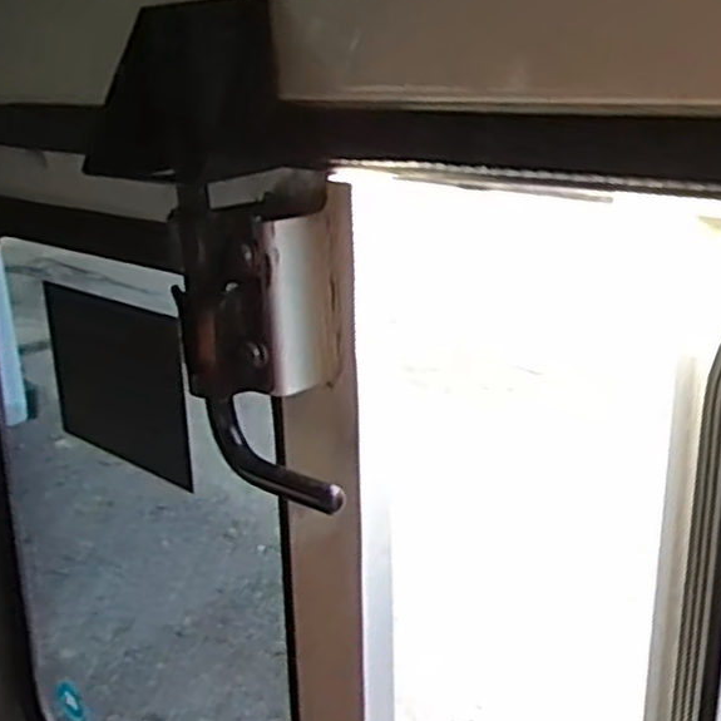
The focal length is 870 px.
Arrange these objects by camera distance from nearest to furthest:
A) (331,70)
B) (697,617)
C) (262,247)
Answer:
(331,70), (262,247), (697,617)

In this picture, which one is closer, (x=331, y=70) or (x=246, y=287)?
(x=331, y=70)

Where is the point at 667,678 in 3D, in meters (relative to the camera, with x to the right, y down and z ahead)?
(0.160, 0.166, 0.450)

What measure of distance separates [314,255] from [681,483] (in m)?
0.236

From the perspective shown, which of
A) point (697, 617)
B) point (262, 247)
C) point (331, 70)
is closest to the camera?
point (331, 70)

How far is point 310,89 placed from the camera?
0.256 meters

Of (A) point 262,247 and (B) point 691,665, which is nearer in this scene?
(A) point 262,247

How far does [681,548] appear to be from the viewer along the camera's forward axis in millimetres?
427

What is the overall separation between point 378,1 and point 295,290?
9.7 cm

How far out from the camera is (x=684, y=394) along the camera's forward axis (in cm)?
40.8

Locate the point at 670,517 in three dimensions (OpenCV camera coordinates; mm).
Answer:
(154, 78, 427)

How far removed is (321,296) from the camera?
29.3 centimetres

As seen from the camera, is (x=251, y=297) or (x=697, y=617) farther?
(x=697, y=617)

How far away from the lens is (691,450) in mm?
413

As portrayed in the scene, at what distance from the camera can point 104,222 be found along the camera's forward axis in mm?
605

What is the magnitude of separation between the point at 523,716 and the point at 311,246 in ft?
8.801

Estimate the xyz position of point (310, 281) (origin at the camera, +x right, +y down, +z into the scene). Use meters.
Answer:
(-0.017, -0.026, 0.289)

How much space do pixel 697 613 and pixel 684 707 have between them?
5.8 centimetres

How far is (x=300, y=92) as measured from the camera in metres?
0.257

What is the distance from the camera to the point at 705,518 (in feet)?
1.379

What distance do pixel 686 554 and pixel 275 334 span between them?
0.258m

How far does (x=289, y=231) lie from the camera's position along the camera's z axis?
0.282 meters
